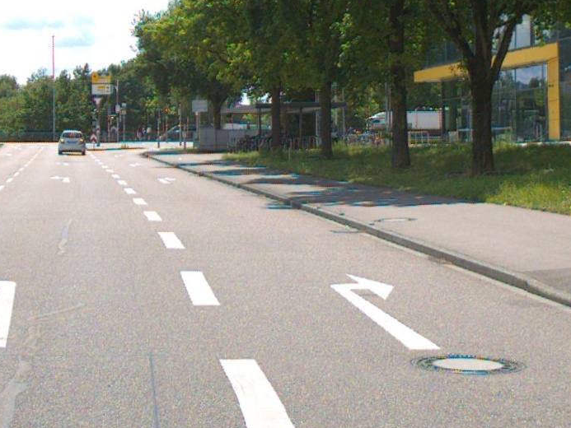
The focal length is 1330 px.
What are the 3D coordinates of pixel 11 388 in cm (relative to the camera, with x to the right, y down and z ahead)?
(-165, 101, 808)

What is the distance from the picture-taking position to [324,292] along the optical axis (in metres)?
13.4

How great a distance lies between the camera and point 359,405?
7.74 m

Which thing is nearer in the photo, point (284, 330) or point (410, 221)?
point (284, 330)

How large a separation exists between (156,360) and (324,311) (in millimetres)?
3307

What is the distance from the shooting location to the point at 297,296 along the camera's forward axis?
12.8m

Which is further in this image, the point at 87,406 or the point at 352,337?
the point at 352,337

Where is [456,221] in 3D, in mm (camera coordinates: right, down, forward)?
(2786, 122, 21813)

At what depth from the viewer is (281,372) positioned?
8.65 m

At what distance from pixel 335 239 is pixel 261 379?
39.8 ft

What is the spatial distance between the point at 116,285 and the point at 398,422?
6.75 meters

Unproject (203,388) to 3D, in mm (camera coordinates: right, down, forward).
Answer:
(-500, 1002, 8135)

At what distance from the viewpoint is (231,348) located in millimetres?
9738

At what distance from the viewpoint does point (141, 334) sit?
1030 cm

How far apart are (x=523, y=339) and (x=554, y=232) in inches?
346

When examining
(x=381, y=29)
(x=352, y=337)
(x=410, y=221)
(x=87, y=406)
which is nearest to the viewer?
(x=87, y=406)

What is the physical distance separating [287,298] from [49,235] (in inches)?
305

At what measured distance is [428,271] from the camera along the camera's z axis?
51.8 feet

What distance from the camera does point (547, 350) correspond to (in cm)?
991

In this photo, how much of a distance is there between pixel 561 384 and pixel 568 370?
1.87ft

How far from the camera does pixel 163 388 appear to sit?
26.6 feet

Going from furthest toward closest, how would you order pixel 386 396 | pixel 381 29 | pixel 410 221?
pixel 381 29 → pixel 410 221 → pixel 386 396
